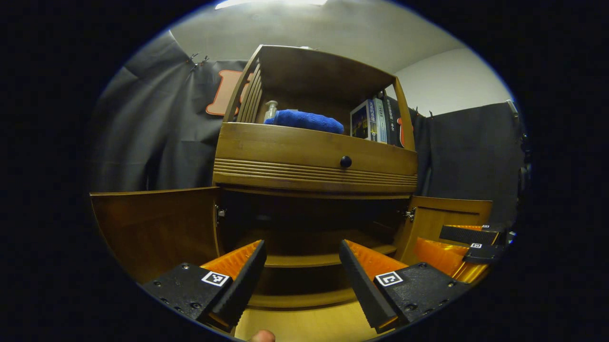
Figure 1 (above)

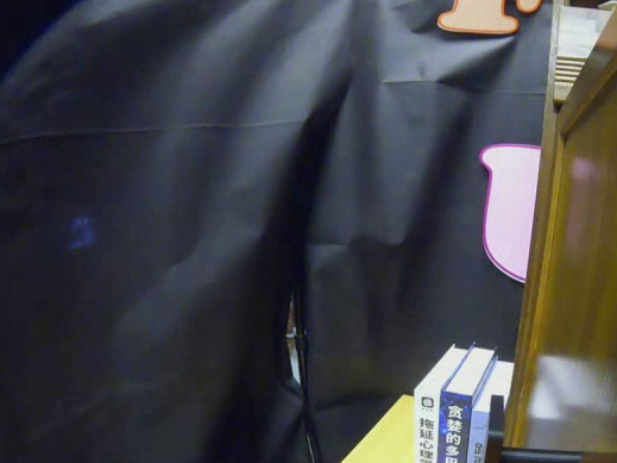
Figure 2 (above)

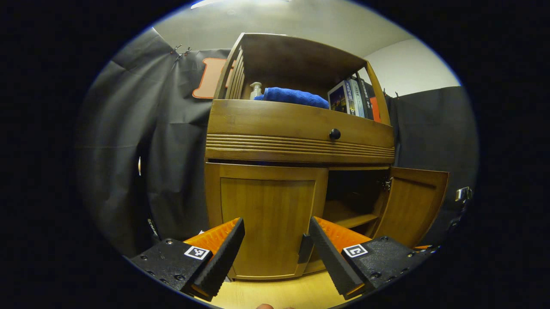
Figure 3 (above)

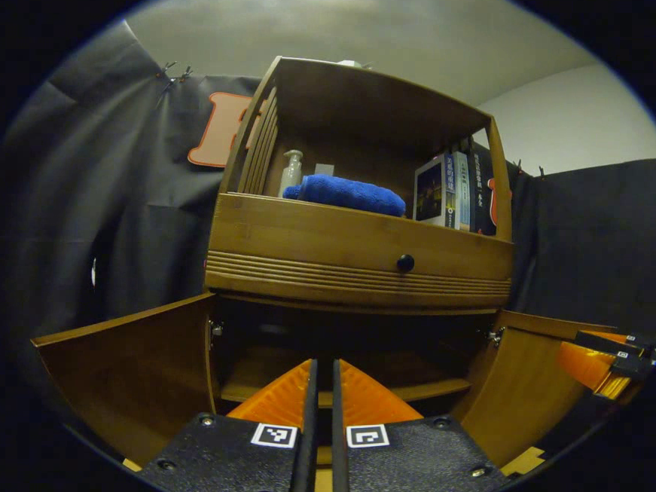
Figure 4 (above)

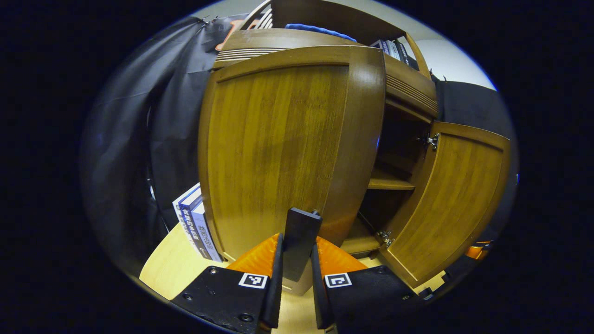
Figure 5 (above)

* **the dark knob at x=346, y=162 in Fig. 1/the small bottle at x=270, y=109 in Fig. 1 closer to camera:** the dark knob
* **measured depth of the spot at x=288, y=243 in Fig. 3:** 11.3 in
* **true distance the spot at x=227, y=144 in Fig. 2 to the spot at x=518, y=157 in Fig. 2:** 18.1 in
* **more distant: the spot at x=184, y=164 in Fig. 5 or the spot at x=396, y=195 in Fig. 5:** the spot at x=184, y=164 in Fig. 5
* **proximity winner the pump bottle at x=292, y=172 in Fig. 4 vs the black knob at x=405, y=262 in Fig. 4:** the black knob
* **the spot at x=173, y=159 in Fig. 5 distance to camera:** 17.8 in
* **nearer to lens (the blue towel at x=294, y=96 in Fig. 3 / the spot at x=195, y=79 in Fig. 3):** the blue towel at x=294, y=96 in Fig. 3
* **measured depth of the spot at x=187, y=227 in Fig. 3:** 19.9 in
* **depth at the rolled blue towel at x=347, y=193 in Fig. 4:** 13.7 in
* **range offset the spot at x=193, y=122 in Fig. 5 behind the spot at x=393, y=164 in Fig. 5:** 2.5 in
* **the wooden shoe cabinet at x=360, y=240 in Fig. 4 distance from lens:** 12.7 in
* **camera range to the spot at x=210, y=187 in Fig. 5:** 9.2 in
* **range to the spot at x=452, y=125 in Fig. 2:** 25.2 in
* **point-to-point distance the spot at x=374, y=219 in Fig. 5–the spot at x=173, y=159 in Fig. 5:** 33.0 in
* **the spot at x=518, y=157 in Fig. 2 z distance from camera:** 22.2 in
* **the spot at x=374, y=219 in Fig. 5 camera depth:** 19.0 in
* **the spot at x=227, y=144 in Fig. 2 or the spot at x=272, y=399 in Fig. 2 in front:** the spot at x=227, y=144 in Fig. 2
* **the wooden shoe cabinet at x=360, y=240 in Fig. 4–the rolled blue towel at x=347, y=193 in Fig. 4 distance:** 3.3 in
